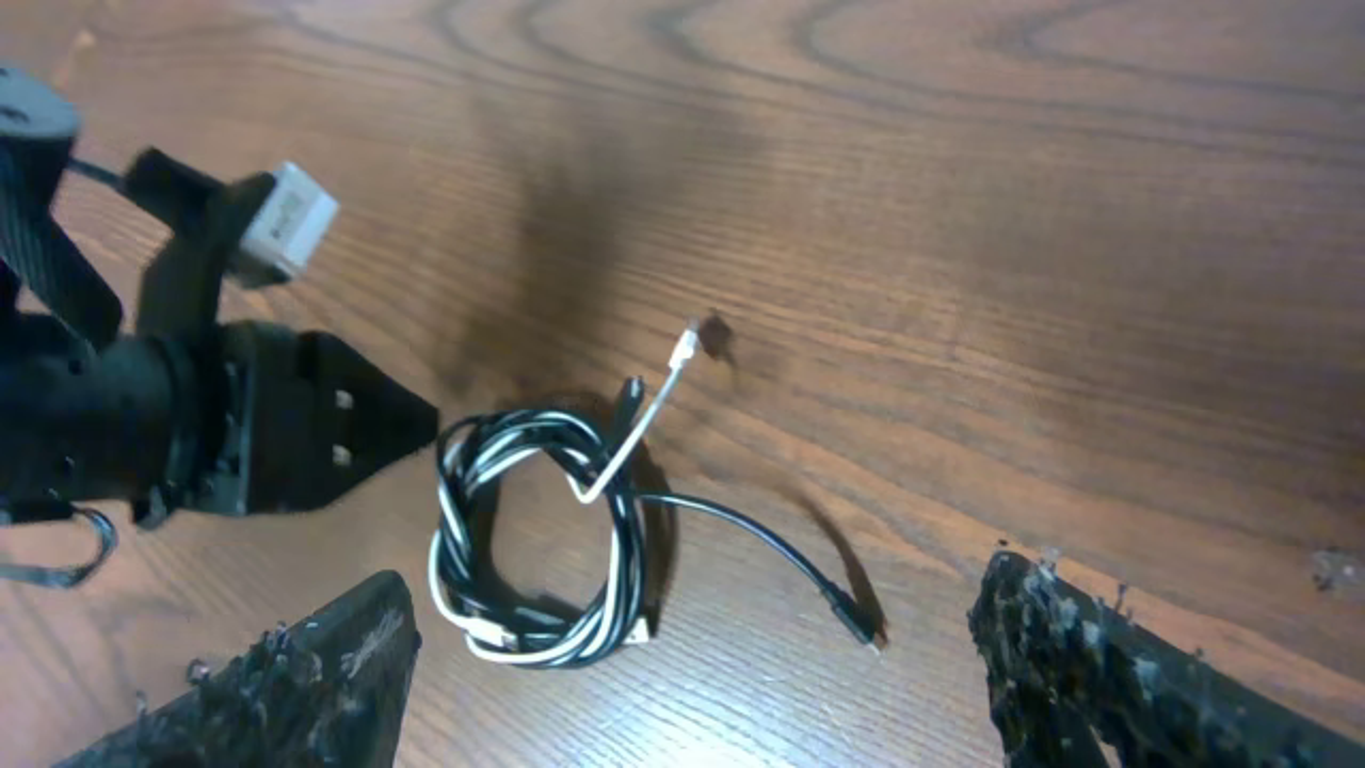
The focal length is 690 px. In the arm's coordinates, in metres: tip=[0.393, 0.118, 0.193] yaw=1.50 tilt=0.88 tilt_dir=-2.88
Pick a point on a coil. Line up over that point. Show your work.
Coil: at (536, 542)
Where the gripper would land: (865, 654)
Error right in the picture ≈ -0.153 m
Error up in the picture ≈ 0.050 m
Picture right, in the arm's axes = (cos(yaw), sin(yaw)) = (cos(1.50), sin(1.50)) = (0.071, 0.997)
Picture up, in the arm's axes = (-sin(yaw), cos(yaw)) = (-0.997, 0.071)
Move = error right × picture right + error up × picture up = -0.153 × (0.071, 0.997) + 0.050 × (-0.997, 0.071) = (-0.061, -0.149) m
Goal = tip + move = (0.393, 0.118) + (-0.061, -0.149) = (0.332, -0.031) m
Length of the move = √((-0.061)² + (-0.149)²) = 0.161 m
Lined up already (within 0.02 m)? 0.161 ≥ 0.02, so no
